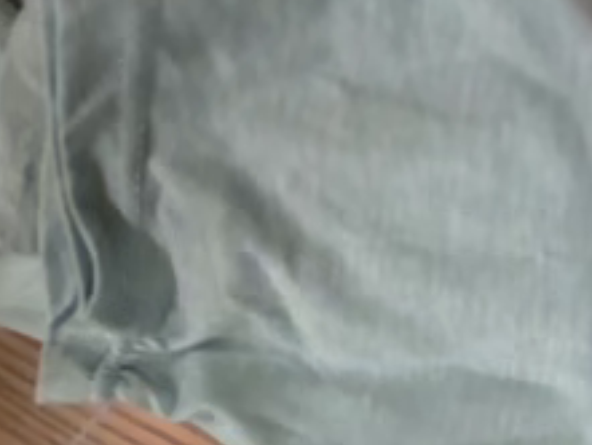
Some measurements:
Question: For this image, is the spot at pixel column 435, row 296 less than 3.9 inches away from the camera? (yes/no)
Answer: no

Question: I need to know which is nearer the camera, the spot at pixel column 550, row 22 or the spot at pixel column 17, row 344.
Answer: the spot at pixel column 550, row 22

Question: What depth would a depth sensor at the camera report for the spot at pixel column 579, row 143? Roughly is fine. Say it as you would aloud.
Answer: seven inches

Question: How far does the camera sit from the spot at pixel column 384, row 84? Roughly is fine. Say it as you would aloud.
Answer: eight inches

